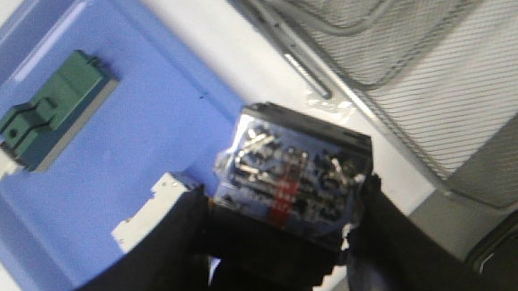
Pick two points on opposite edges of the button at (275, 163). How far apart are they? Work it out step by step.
Real size ≈ 3.3 cm
Endpoints: (231, 145), (356, 196)
Size in the image = √((356 - 231)² + (196 - 145)²) = 135 px
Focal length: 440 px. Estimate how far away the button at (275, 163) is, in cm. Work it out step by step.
Distance from the camera = focal length · real size / size in the image = 440 · 3.3 / 135 = 10.8 cm
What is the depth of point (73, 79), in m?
0.42
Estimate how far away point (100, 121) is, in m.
0.44
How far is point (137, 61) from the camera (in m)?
0.44
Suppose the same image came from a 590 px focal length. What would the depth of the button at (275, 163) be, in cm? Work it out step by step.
Distance from the camera = focal length · real size / size in the image = 590 · 3.3 / 135 = 14.4 cm
